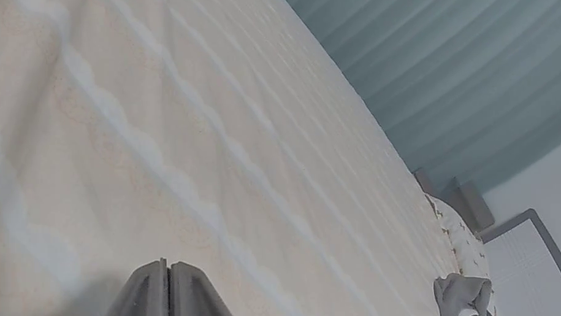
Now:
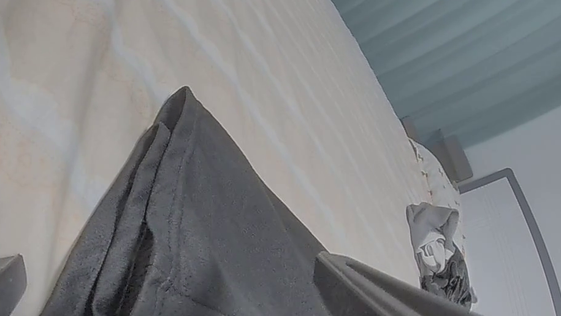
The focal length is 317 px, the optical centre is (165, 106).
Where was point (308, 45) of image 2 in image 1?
[314, 127]
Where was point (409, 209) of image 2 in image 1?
[437, 285]
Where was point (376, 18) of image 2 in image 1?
[381, 70]
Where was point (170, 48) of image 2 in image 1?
[111, 207]
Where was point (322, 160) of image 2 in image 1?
[338, 287]
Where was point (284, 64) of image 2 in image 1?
[287, 167]
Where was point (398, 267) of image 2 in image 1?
out of view
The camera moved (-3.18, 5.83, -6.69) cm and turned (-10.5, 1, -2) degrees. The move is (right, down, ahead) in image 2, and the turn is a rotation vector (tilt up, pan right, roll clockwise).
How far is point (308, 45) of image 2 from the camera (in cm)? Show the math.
Same point in image 1: (314, 127)
Lens distortion: too large to triangulate
Depth ≈ 48.0 cm
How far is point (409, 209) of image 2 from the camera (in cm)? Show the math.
Same point in image 1: (437, 285)
Lens distortion: too large to triangulate
Depth ≈ 63.9 cm
